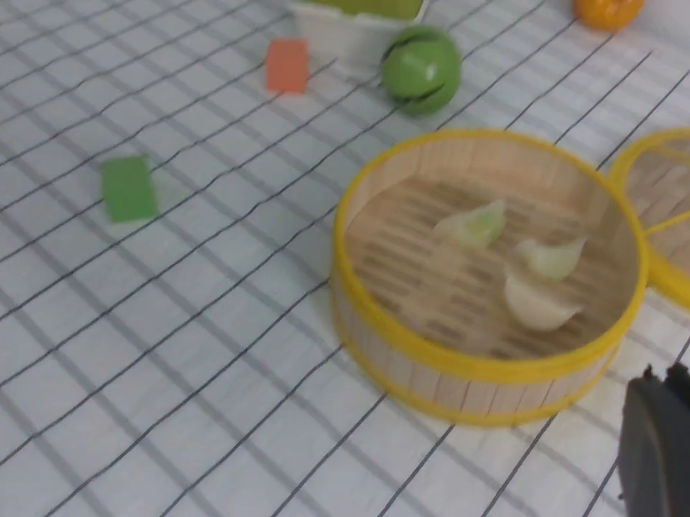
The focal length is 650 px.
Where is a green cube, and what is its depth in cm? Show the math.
Pixel: (129, 199)
Opposite edges: (122, 158), (133, 220)
Apparent size = √((133 − 122)² + (220 − 158)²) = 63 px
True size ≈ 5.2 cm
Distance from the camera = focal length × true size / apparent size = 650 × 5.2 / 63 = 53.7 cm
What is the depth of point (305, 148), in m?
0.606
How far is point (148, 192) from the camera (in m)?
0.522
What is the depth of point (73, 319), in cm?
46.5
